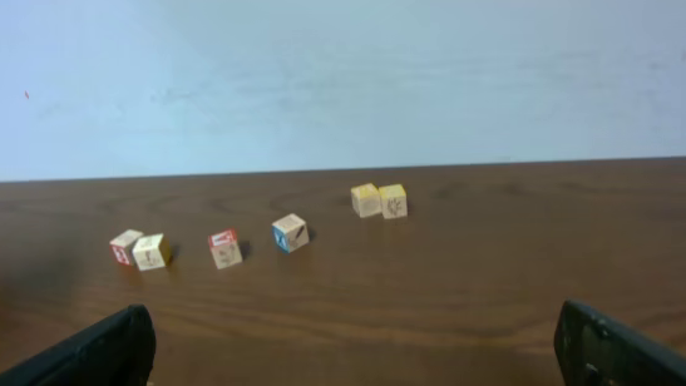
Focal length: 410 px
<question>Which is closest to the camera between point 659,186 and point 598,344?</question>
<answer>Comparing point 659,186 and point 598,344, the smaller distance from the camera belongs to point 598,344.</answer>
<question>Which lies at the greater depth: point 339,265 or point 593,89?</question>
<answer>Measured from the camera, the farther of point 339,265 and point 593,89 is point 593,89.</answer>
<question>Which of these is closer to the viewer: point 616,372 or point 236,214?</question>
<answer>Of point 616,372 and point 236,214, nearest the camera position is point 616,372.</answer>
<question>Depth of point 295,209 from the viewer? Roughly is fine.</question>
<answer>From where the picture was taken, point 295,209 is about 22 in away.</answer>
